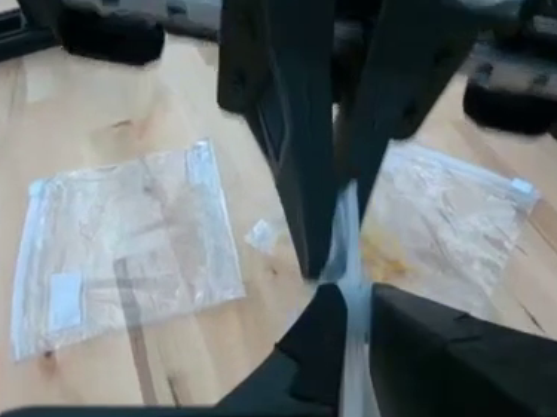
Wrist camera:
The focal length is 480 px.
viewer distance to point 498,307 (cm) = 29.3
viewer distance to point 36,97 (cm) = 49.2
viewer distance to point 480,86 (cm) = 18.7
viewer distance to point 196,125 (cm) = 43.8
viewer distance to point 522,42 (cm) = 16.2
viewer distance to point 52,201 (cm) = 39.5
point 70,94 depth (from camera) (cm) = 49.0
